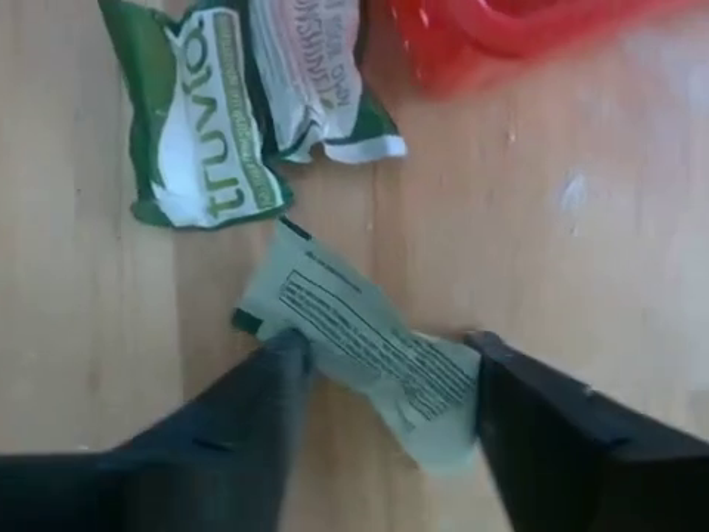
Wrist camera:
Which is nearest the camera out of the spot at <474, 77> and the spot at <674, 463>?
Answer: The spot at <674, 463>.
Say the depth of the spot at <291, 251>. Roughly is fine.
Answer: 0.10 meters.
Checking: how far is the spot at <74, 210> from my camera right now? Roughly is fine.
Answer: 0.10 meters.
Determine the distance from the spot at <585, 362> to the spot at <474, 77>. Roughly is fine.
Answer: 0.07 meters.
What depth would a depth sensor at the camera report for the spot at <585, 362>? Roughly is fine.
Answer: 0.10 meters.
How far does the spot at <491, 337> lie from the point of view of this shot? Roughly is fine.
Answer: 0.10 meters.
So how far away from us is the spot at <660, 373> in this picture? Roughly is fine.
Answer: 0.11 meters.
